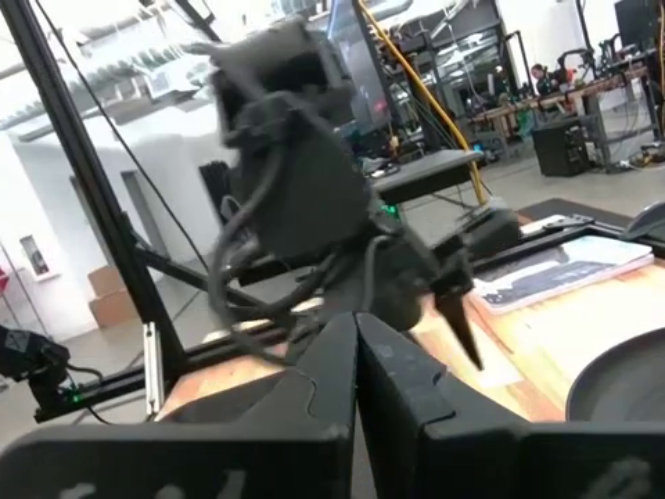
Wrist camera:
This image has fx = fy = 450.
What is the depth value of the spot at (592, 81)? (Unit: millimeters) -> 4254 mm
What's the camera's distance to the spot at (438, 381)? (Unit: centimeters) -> 7.1 cm
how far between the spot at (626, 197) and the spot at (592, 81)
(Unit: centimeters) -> 154.4 cm
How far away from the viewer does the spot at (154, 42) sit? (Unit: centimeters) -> 412.2 cm
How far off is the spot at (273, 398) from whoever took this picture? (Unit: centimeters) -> 6.5 cm
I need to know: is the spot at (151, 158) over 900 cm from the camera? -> no
